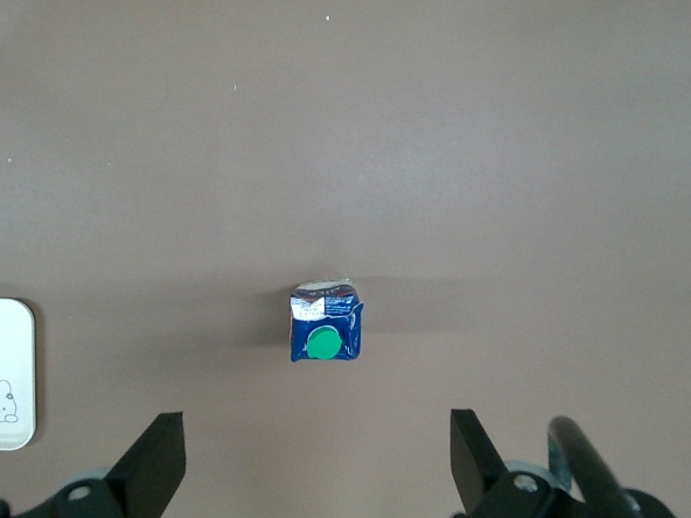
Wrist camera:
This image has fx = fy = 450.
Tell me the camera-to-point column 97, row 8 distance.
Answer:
0.593 metres
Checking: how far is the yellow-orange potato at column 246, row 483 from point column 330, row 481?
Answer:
I can't find the yellow-orange potato in this picture.
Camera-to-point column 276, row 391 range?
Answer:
0.656 metres
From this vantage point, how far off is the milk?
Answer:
0.439 metres
